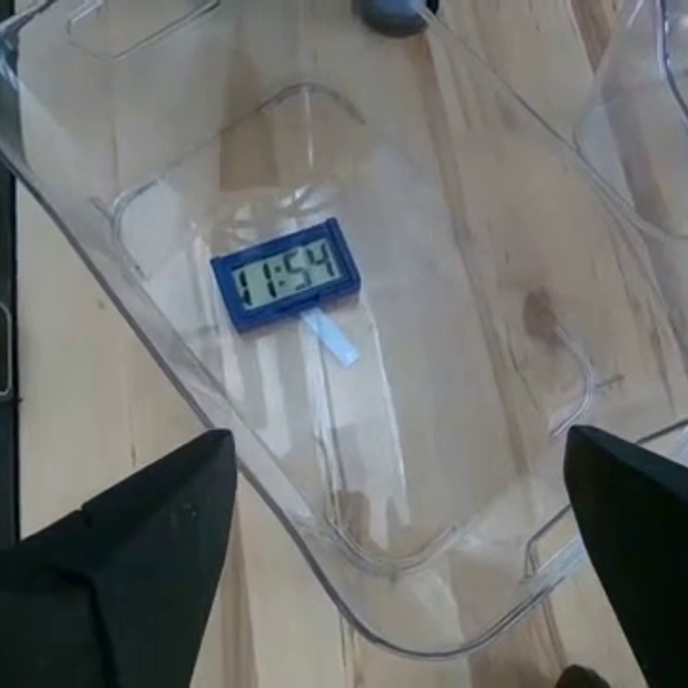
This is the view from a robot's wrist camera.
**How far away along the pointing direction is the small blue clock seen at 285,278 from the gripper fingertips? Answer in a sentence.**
In the gripper's forward direction, the gap from the tips to the small blue clock seen at 285,278 measures 18.3 cm.

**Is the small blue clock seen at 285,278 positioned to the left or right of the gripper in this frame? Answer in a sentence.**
Relative to the end effector, the small blue clock seen at 285,278 falls on the left.

